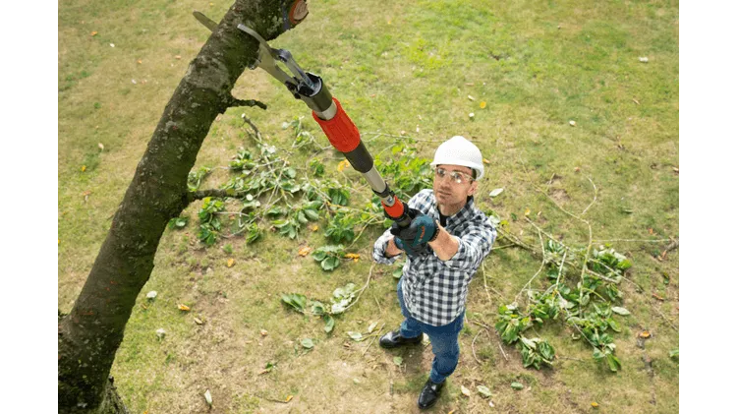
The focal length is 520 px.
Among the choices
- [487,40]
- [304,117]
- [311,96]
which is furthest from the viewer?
[487,40]

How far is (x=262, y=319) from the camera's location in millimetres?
5340

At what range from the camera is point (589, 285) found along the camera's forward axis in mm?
5465

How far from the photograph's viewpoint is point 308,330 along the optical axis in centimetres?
522

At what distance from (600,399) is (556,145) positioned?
3528 mm

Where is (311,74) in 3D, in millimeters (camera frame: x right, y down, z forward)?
(-239, -552, 2168)

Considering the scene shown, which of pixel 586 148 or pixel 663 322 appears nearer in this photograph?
pixel 663 322

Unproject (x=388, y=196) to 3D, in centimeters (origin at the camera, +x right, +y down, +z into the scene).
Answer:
(11, -6, 272)

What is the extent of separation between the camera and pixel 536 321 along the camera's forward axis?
5180 millimetres

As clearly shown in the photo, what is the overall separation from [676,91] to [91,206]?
8.37 meters

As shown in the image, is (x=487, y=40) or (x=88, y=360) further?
(x=487, y=40)

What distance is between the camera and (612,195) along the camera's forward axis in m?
6.43

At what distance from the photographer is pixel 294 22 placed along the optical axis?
101 inches

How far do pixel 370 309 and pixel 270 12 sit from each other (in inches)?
141

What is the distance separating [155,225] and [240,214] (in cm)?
373

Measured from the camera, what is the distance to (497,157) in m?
6.89

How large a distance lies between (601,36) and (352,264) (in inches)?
245

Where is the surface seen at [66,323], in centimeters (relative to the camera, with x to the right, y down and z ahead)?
(-150, 57, 258)

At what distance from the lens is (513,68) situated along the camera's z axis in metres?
8.25

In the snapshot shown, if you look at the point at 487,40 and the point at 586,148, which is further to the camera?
the point at 487,40

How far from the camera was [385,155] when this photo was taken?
6887mm

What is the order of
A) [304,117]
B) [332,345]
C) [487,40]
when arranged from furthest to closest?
1. [487,40]
2. [304,117]
3. [332,345]

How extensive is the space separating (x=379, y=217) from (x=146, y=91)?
4.66m
